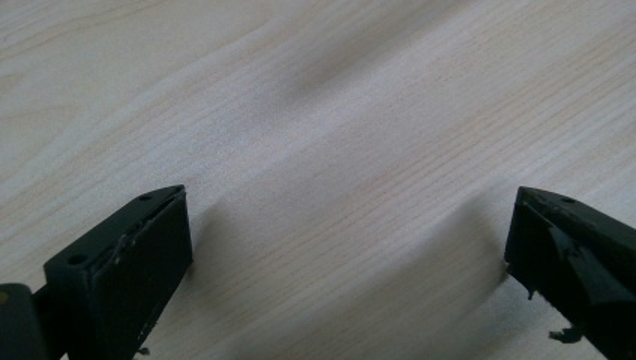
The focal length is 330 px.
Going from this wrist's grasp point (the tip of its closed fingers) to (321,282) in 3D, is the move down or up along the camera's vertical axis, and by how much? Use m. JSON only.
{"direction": "down", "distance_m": 0.026}

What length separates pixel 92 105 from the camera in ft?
0.382

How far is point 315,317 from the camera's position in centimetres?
10.3

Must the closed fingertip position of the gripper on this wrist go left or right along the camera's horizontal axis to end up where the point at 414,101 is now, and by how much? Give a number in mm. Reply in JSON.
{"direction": "right", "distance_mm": 25}

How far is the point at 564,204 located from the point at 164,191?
0.324ft

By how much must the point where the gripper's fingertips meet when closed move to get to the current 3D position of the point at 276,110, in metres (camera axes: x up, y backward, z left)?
(0.032, -0.002, 0.024)

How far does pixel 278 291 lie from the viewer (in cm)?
10.5

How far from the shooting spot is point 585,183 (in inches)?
4.29

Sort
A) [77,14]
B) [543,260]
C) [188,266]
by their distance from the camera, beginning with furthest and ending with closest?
1. [77,14]
2. [188,266]
3. [543,260]

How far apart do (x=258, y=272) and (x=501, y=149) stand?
0.303 ft

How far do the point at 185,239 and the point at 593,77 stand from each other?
145 mm

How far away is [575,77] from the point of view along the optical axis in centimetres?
11.5

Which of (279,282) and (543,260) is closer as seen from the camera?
(543,260)

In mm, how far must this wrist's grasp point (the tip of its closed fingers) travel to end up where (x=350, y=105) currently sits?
34

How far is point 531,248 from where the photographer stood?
0.079 m

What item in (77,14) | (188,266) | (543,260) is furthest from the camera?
(77,14)

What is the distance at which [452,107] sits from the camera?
115mm

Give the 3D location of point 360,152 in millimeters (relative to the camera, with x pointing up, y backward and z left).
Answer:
(10, -112, -15)

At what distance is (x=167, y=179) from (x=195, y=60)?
0.146 ft

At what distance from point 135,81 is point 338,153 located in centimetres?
7.8

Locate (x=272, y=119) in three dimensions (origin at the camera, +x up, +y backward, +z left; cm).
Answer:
(2.2, -11.5, 1.6)

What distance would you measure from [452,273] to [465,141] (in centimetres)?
4.5

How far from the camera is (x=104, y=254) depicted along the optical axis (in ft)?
0.198

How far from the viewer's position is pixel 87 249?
0.199ft

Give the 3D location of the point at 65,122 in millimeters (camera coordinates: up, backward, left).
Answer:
(21, -115, 91)

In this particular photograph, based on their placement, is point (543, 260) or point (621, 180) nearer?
point (543, 260)

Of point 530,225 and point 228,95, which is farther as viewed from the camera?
point 228,95
